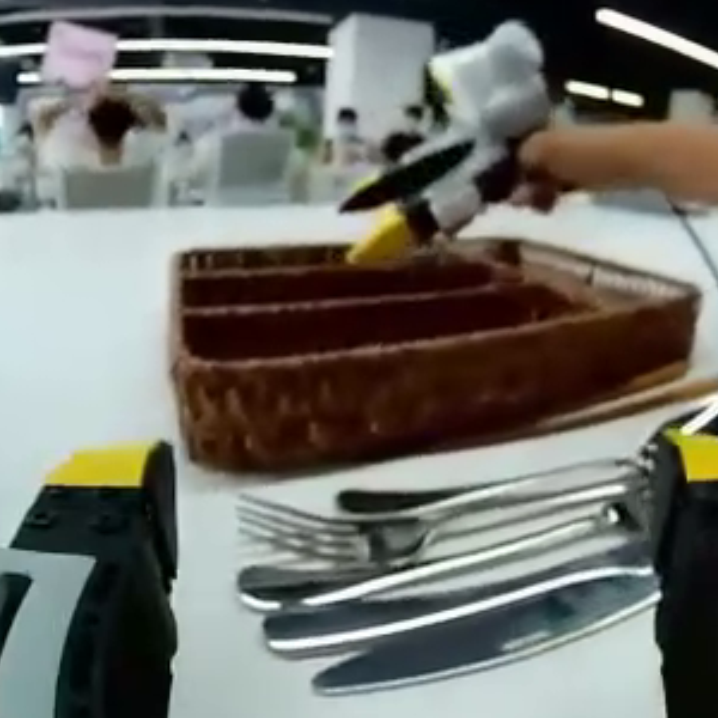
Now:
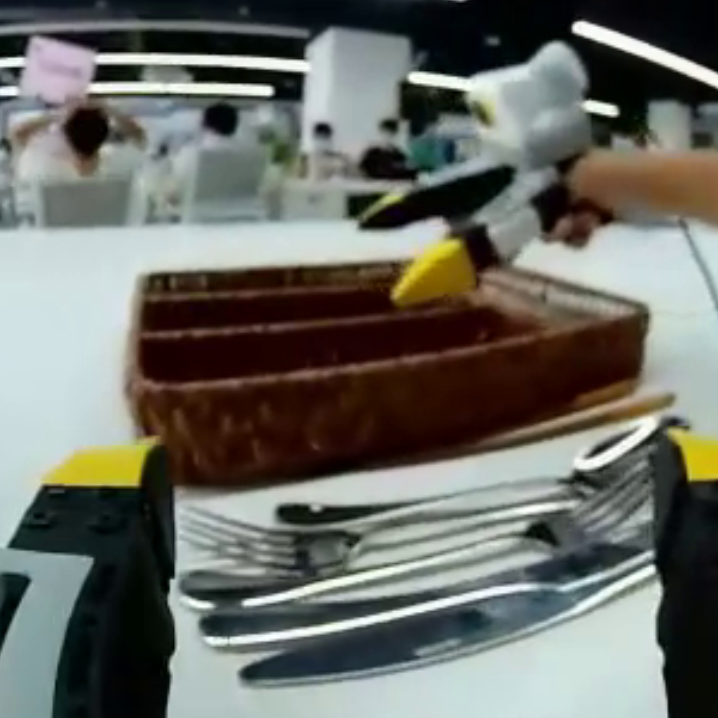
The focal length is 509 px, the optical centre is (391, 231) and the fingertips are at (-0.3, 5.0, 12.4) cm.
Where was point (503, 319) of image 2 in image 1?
[556, 298]
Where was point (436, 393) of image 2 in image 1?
[495, 372]
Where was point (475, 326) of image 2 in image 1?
[526, 305]
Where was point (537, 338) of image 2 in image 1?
[590, 318]
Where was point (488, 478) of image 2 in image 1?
[557, 459]
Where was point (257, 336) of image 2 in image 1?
[307, 313]
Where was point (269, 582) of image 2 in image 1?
[334, 577]
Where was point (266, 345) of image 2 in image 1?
[318, 322]
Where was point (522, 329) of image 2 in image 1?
[575, 308]
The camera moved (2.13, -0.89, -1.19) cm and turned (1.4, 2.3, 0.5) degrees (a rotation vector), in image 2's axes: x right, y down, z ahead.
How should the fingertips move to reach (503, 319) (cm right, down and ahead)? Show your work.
Match in image 1: (556, 298)
Lens distortion: too large to triangulate
Estimated depth ≈ 35.8 cm
Right of the camera ≈ 8.1 cm
Down from the camera ≈ 6.4 cm
From the fingertips = (right, down, depth) - fingertips = (8.1, 6.4, 35.8) - (-0.3, 5.0, 12.4) = (8.4, 1.4, 23.4) cm
Between the fingers? no
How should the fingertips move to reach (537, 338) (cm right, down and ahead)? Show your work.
Match in image 1: (590, 318)
Lens distortion: too large to triangulate
Estimated depth ≈ 28.4 cm
Right of the camera ≈ 8.5 cm
Down from the camera ≈ 6.3 cm
From the fingertips = (right, down, depth) - fingertips = (8.5, 6.3, 28.4) - (-0.3, 5.0, 12.4) = (8.8, 1.3, 16.0) cm
Between the fingers? no
